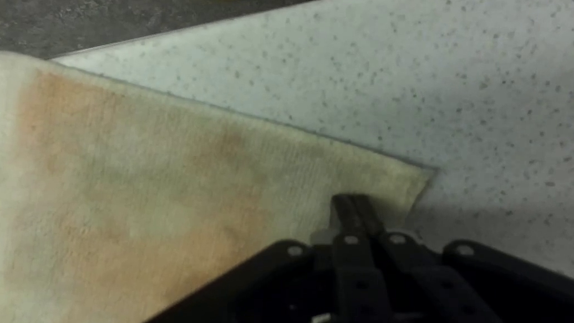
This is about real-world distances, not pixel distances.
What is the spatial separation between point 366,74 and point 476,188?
66mm

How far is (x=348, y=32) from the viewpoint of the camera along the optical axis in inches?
6.04

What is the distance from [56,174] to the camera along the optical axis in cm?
16.7

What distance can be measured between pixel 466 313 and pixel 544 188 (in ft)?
0.350

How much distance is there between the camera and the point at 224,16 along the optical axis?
103.1 centimetres

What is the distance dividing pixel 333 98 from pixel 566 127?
92 millimetres

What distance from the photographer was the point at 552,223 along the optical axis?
17.4cm

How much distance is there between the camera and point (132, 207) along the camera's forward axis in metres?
0.170

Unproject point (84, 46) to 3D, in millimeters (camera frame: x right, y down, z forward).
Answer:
(-534, -304, 1063)

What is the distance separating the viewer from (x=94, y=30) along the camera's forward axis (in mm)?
1051

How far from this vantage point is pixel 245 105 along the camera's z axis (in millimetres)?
160

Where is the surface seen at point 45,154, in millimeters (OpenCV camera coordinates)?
(-99, -3, 165)

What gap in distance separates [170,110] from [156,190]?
0.113ft

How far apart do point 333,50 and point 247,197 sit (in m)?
0.068

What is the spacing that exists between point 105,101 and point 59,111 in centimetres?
1.9

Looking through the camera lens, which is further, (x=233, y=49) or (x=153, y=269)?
(x=153, y=269)

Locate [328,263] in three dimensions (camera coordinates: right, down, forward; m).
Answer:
(0.013, 0.031, 0.124)

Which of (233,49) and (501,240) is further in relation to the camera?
(501,240)

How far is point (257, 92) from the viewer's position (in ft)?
0.521

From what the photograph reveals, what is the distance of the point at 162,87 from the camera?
158mm
